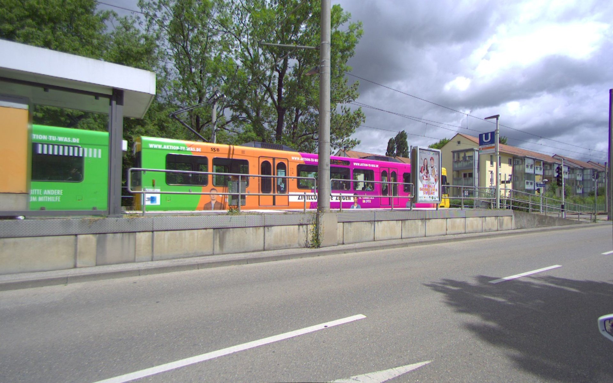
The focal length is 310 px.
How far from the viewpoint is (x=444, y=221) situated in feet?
37.6

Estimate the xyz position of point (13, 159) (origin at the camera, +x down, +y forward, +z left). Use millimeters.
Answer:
(-551, 5176, 4855)

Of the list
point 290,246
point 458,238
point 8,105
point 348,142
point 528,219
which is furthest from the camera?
point 348,142

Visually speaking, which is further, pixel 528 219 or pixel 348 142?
pixel 348 142

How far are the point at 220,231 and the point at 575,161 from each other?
8650cm

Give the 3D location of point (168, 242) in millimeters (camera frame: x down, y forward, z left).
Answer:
(924, 6280, 2801)

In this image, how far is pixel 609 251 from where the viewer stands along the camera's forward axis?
8.97 metres

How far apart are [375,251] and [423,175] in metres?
4.11

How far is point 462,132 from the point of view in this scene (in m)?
52.4

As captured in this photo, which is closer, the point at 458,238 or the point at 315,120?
the point at 315,120

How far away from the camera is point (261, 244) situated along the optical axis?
7.42 m

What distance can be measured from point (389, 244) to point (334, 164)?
7193 mm

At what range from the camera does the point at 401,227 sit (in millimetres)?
10121

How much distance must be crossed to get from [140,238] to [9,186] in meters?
2.12

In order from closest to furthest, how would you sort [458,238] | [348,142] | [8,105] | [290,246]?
[8,105], [290,246], [458,238], [348,142]

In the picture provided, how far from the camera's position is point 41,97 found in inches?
256

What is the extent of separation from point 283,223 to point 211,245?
5.95ft

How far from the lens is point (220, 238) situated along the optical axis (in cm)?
686

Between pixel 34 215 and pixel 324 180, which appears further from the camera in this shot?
pixel 324 180

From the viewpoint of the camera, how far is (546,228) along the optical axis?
14817 millimetres

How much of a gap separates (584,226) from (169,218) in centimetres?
1954

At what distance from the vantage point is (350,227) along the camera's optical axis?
29.3ft

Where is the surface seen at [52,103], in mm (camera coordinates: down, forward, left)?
(-1925, 6961, 5679)
